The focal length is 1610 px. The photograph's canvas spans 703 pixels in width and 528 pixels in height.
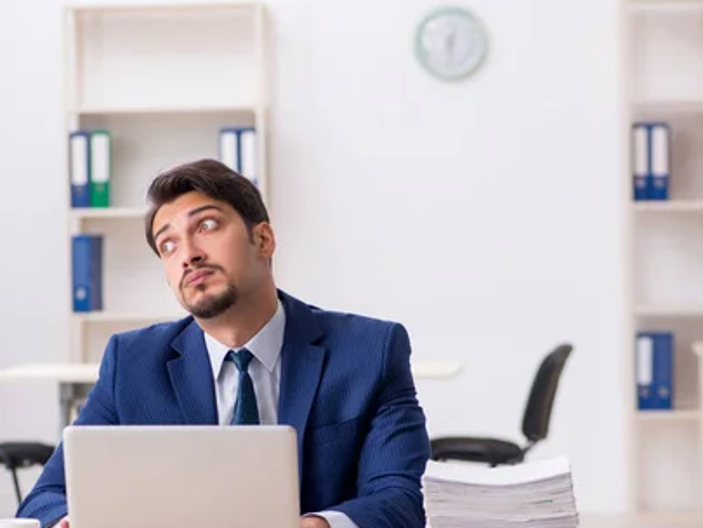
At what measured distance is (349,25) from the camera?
692 centimetres

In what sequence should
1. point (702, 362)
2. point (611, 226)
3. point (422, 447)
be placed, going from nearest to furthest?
point (422, 447) → point (702, 362) → point (611, 226)

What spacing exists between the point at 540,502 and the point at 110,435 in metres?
0.58

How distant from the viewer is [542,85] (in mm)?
6878

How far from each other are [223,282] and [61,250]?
4.64 meters

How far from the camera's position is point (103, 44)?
7.02m

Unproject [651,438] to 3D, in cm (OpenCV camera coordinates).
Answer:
(129, 75, 692)

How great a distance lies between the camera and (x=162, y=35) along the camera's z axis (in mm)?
7019

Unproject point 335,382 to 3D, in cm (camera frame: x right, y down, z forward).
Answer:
(-3, 19, 261)

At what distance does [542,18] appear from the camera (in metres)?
6.87

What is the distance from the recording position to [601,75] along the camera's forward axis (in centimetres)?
684

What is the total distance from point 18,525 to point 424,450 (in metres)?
0.69

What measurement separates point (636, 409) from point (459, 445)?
1.43 meters

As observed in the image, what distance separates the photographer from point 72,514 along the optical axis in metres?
2.13

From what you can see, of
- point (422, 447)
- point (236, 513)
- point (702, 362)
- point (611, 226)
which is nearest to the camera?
point (236, 513)

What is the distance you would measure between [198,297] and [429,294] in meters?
4.48

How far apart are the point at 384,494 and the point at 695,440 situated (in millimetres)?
4692

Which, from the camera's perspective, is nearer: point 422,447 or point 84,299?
point 422,447

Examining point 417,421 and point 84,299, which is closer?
point 417,421

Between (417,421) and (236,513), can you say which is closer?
(236,513)

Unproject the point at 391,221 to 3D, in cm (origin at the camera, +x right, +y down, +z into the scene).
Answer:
(17, -18, 694)

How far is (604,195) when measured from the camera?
270 inches

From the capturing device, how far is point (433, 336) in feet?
22.8
